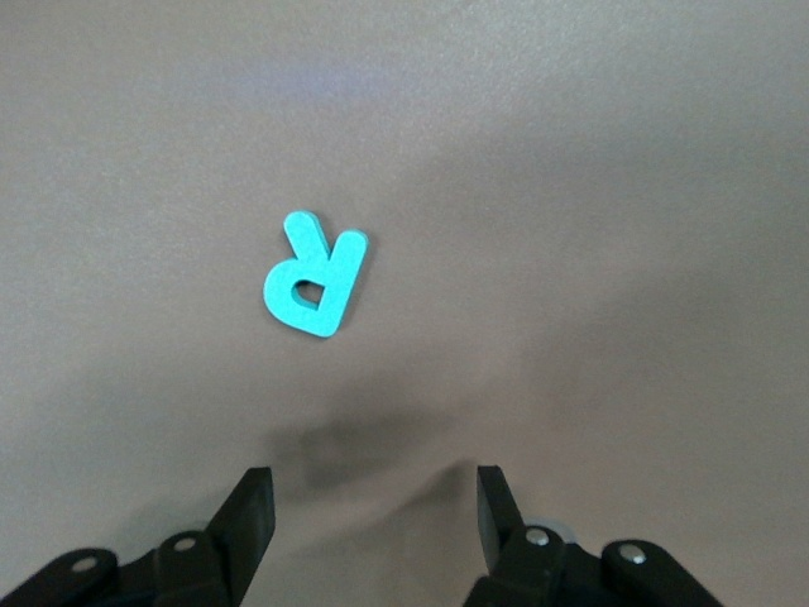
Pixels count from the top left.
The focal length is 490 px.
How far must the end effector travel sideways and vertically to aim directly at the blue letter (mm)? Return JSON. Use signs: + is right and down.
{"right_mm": -12, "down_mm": -71}
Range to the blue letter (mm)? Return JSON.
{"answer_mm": 148}
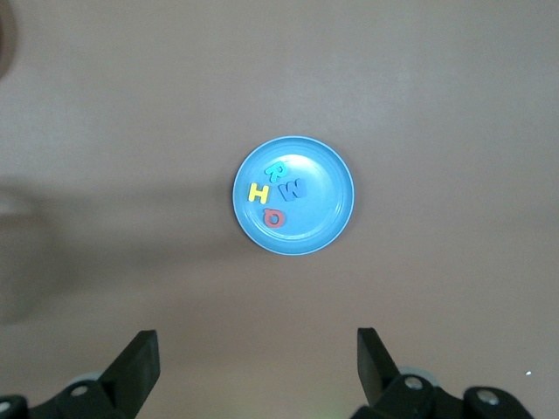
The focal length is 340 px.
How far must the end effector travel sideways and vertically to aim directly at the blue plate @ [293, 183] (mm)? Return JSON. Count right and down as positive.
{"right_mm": 35, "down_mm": -58}
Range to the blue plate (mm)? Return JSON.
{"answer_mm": 560}
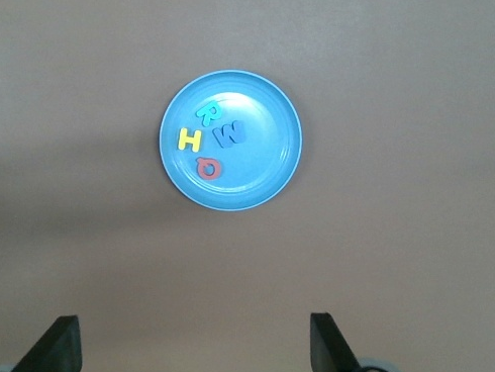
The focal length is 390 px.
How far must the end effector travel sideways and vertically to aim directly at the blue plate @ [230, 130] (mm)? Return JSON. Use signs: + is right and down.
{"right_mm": 26, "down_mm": -80}
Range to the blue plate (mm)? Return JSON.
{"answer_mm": 552}
